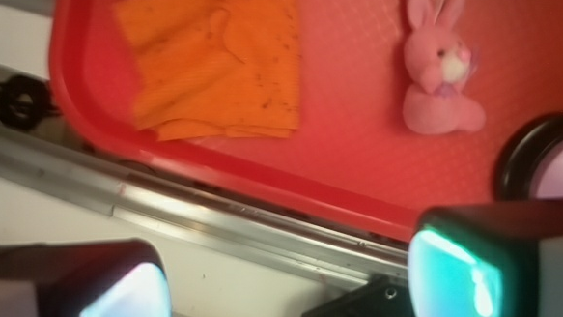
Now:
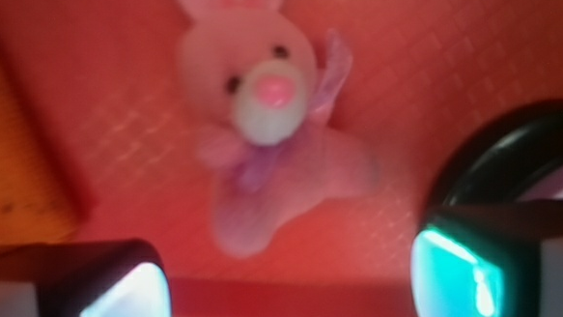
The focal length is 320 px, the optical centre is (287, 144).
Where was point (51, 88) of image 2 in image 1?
[318, 46]
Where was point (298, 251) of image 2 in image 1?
[417, 176]
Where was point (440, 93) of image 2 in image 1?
[514, 93]
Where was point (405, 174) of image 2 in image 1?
[489, 136]
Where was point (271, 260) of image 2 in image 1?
[399, 179]
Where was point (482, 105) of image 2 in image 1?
[534, 105]
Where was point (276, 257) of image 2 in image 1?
[402, 178]
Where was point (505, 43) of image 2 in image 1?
[548, 74]
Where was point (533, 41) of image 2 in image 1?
[562, 76]
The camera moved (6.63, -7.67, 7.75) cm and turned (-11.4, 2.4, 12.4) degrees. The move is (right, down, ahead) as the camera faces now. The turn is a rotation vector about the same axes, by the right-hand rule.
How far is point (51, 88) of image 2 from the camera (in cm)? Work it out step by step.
Same point in image 1: (318, 46)
Lens distortion: too large to triangulate
Estimated depth ≈ 9.3 cm
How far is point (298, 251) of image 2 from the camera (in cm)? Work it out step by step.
Same point in image 1: (417, 176)
Lens distortion: small
Corrected for the turn = (417, 176) rotated by (11.4, -2.4, -12.4) degrees = (400, 86)
Shift in y = 86 − 251 = -165 px
Pixels from centre = 86 − 144 = -58 px
Depth = (focal length × move down − pixels from centre × move ahead) ÷ shift = (320 × (-7.67) − (-58) × 7.75) ÷ (-165) = (-2454.4 − (-449.5)) ÷ (-165) = -2004.9 ÷ (-165) = 12.2 cm
